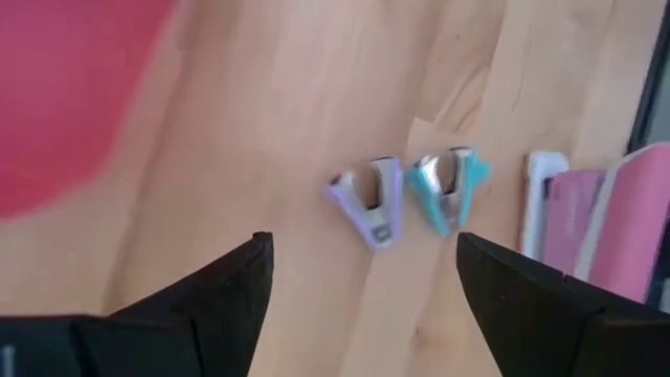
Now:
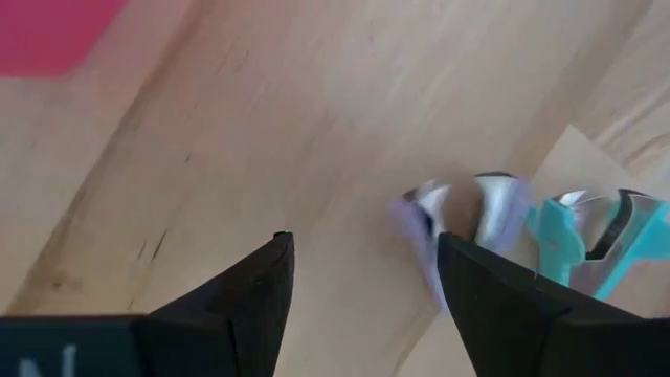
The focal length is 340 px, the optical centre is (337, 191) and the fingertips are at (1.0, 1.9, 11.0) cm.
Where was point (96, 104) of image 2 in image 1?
[121, 187]
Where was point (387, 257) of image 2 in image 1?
[331, 223]
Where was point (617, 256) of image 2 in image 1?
[464, 187]
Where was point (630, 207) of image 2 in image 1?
[458, 158]
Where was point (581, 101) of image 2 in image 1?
[417, 101]
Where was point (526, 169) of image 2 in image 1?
[397, 149]
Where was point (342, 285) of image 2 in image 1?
[308, 248]
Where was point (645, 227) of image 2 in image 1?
[471, 167]
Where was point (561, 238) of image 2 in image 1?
[427, 187]
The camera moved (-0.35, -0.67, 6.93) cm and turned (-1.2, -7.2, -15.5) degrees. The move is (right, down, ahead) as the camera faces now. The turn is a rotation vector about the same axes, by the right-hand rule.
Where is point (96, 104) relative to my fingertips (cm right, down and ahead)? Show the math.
In image 1: (121, 187)
Lens distortion: small
Corrected for the turn = (121, 187) rotated by (1.2, 7.2, 15.5) degrees = (185, 132)
Parallax in x = 185 - 96 = 89 px
Pixels from centre = 185 - 337 = -152 px
Depth = (focal length * move right - pixels from centre * move ahead) / parallax = (340 * (-0.35) - (-152) * 6.93) / 89 = (-119 - (-1053.36)) / 89 = 934.36 / 89 = 10.5 cm
Right of the camera = (x - centre x) * depth / focal length = (96 - 337) * 10.5 / 340 = -7.4 cm
Down from the camera = (y - centre y) * depth / focal length = (104 - 191) * 10.5 / 340 = -2.7 cm
From the fingertips = (right, down, depth) - fingertips = (-7.4, -2.7, 10.5) - (1.0, 1.9, 11.0) = (-8.4, -4.6, -0.5) cm
If I closed now, would that point be between the fingertips? no
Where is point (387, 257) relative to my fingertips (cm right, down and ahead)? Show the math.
In image 1: (331, 223)
Lens distortion: small
Corrected for the turn = (331, 223) rotated by (1.2, 7.2, 15.5) degrees = (366, 219)
Parallax in y = 219 - 257 = -38 px
Pixels from centre = 219 - 191 = 28 px
Depth = (focal length * move down - pixels from centre * move ahead) / parallax = (340 * (-0.67) - 28 * 6.93) / (-38) = (-227.8 - 194.04) / (-38) = -421.84 / (-38) = 11.1 cm
Right of the camera = (x - centre x) * depth / focal length = (387 - 337) * 11.1 / 340 = 1.6 cm
Down from the camera = (y - centre y) * depth / focal length = (257 - 191) * 11.1 / 340 = 2.2 cm
From the fingertips = (right, down, depth) - fingertips = (1.6, 2.2, 11.1) - (1.0, 1.9, 11.0) = (0.6, 0.3, 0.1) cm
If I closed now, would that point be between the fingertips? yes
